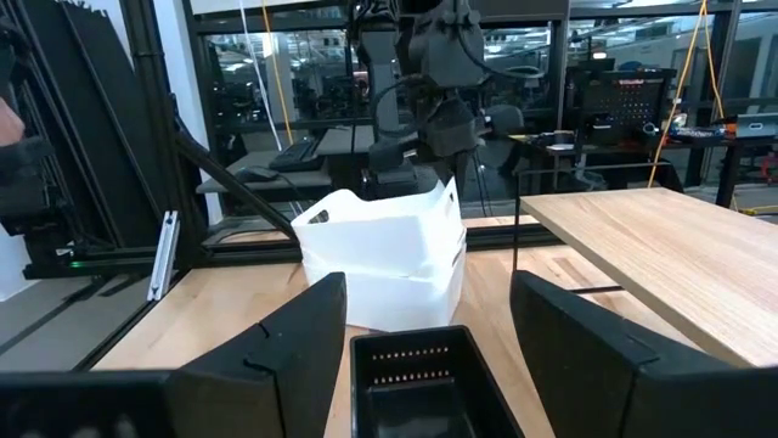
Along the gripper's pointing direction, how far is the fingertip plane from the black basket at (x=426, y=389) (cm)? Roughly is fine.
About 20 centimetres.

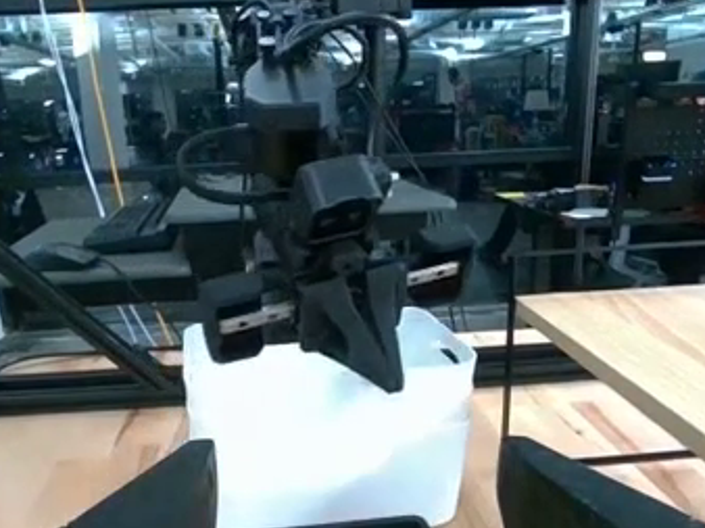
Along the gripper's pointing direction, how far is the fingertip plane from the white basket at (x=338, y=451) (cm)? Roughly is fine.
About 30 centimetres.

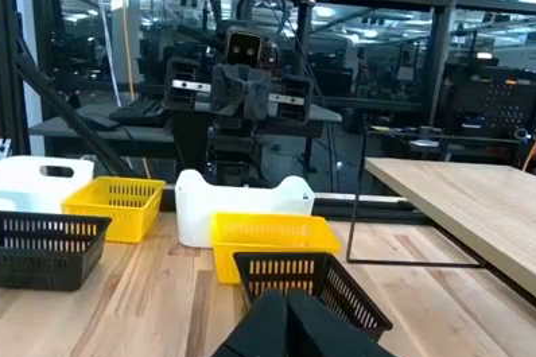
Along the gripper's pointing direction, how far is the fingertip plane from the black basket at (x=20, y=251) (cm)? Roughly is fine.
About 32 centimetres.

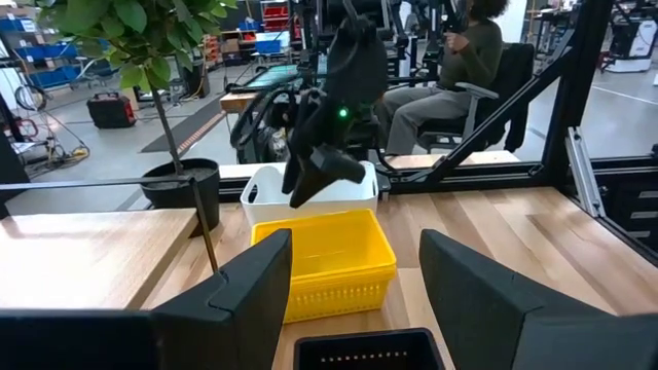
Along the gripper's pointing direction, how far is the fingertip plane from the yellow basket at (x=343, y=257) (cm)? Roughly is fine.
About 29 centimetres.

